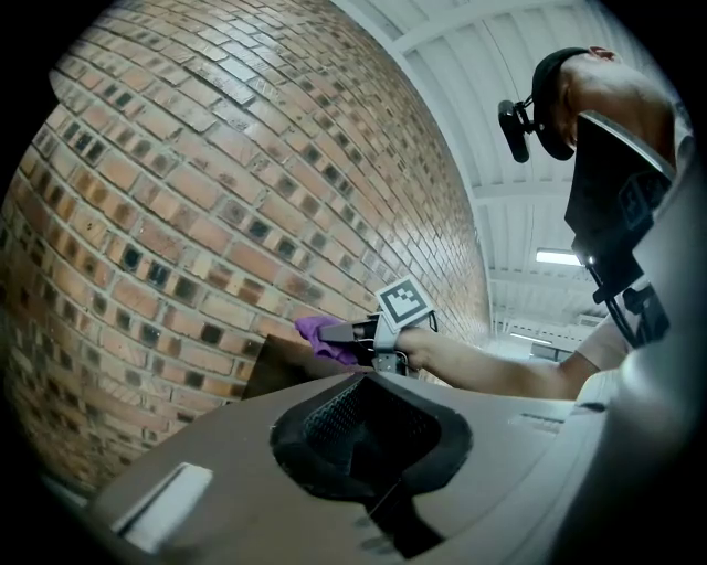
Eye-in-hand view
> Say the depth of point (392, 352).
Options: 22.5cm | 10.8cm
22.5cm
> How far off is point (373, 270) from point (450, 368)?
Options: 22.8cm | 40.1cm
40.1cm
> Which is at a greater distance from the camera, point (450, 368) or point (497, 185)?
Options: point (450, 368) | point (497, 185)
point (497, 185)
> If I'm looking through this camera, how far away is point (373, 270)?
Options: 100.0cm | 56.2cm | 17.7cm | 31.6cm
56.2cm
> What is the Euclidean distance between point (392, 352) and point (497, 185)?
Options: 443.2cm | 947.1cm | 207.4cm | 2024.2cm
207.4cm
> What's the range from the camera to point (477, 164)?
Options: 124.3cm | 66.4cm
124.3cm
